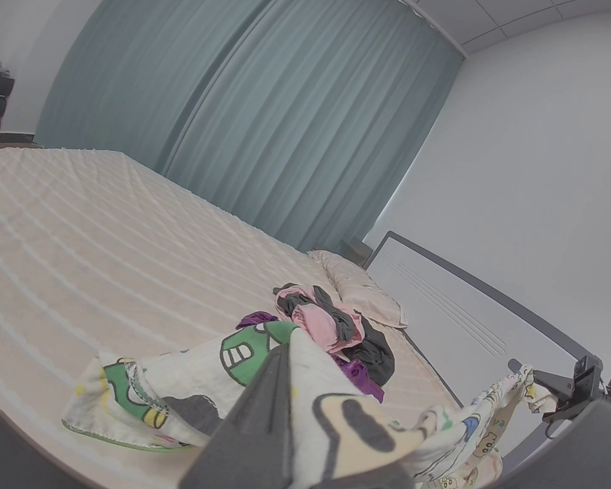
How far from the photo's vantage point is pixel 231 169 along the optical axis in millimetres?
1550

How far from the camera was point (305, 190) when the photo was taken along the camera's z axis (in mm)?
1714

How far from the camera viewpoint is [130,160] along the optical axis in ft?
3.56

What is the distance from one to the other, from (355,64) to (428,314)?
1.87 meters

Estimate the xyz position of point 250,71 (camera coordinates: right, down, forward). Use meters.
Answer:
(-0.397, -1.296, 1.332)

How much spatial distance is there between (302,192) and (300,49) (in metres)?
1.16

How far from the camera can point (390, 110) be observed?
161.4 centimetres

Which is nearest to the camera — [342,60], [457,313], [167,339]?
[167,339]

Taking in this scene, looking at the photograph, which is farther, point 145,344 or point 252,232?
point 252,232

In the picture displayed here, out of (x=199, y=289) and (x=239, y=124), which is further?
(x=239, y=124)

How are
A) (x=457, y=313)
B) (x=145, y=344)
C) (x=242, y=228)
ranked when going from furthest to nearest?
(x=242, y=228)
(x=457, y=313)
(x=145, y=344)

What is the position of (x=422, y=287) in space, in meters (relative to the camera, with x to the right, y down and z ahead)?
(0.647, 0.242, 1.127)

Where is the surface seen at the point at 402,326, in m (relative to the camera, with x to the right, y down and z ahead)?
(0.517, 0.437, 1.079)

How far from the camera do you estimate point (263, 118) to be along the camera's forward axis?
147.1 cm

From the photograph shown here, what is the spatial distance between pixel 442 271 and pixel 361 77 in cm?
157.3

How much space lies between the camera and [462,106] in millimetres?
1413

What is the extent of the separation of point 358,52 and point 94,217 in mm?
2067

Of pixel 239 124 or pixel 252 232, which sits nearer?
pixel 252 232

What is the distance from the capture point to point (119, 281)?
1.230 feet

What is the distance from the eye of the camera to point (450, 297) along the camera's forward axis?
0.94 meters

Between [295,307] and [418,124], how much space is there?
1943 mm

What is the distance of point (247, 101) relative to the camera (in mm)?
1407

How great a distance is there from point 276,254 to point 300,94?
4.049 feet
